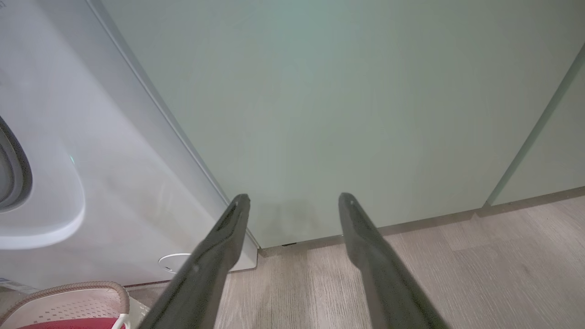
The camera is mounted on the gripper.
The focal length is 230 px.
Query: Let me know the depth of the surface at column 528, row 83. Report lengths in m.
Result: 0.24 metres
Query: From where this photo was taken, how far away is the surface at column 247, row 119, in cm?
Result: 24 centimetres
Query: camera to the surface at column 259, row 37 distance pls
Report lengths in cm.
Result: 18 centimetres
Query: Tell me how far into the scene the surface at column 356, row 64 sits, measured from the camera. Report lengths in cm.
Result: 21 centimetres
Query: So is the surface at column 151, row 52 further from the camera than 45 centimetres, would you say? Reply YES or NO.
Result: NO
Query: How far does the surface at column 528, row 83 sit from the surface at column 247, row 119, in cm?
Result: 32 centimetres
